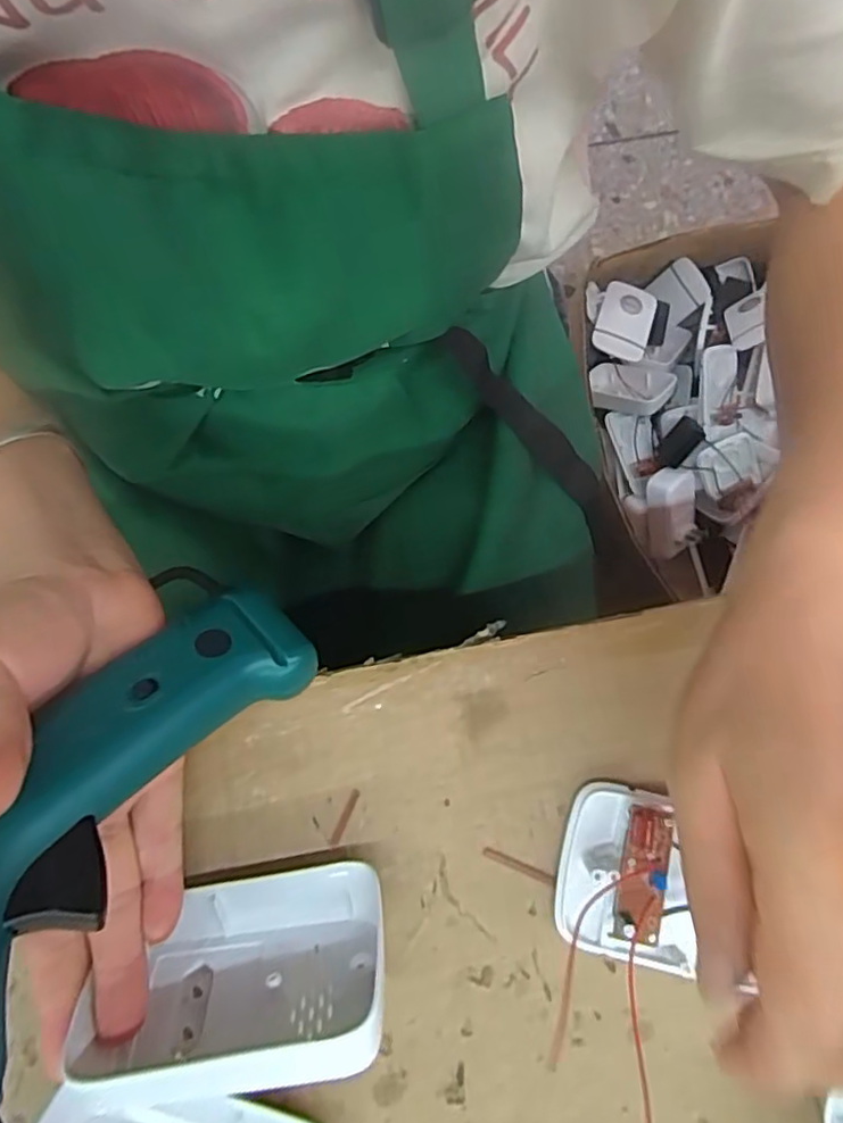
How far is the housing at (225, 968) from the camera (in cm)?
23.3
